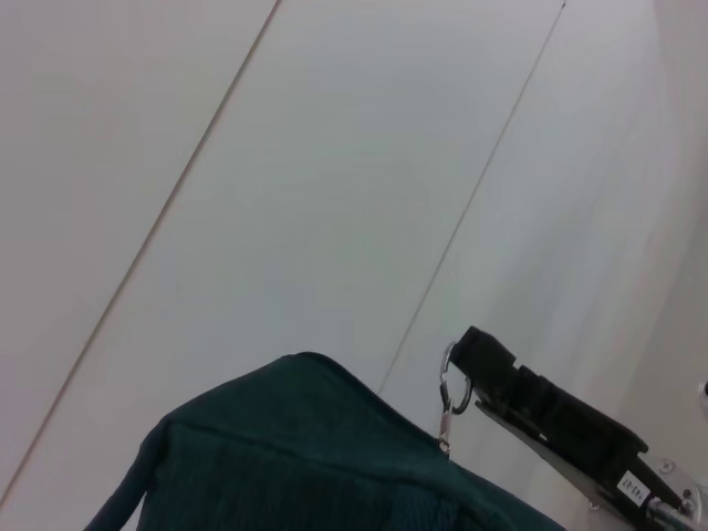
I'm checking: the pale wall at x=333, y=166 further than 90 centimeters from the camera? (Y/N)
N

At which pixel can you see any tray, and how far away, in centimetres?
Tray not visible

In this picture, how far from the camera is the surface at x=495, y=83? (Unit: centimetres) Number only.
72.5

